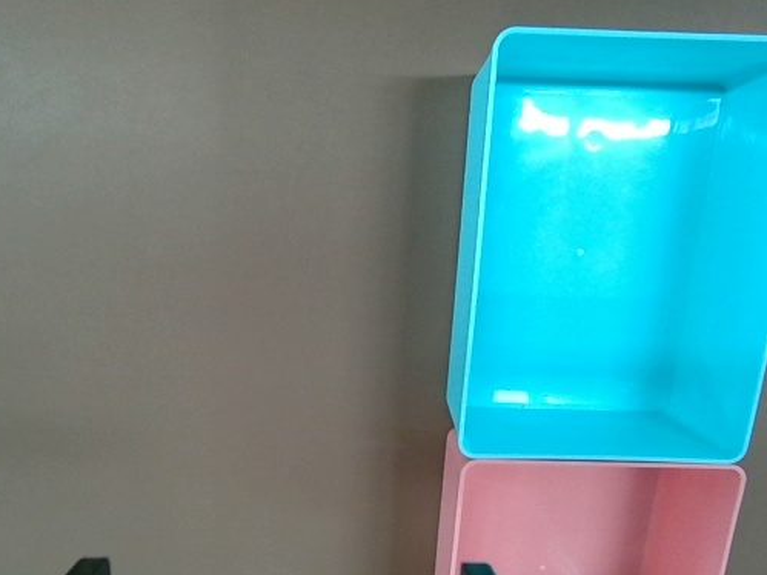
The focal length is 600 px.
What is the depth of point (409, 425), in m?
0.583
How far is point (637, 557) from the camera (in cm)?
61.8
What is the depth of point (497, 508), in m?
0.602
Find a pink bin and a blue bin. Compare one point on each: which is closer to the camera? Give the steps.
Pink bin: pixel (607, 555), depth: about 61.7 cm
Blue bin: pixel (638, 160), depth: about 52.0 cm
Depths: 52.0 < 61.7
Closer to the camera: blue bin
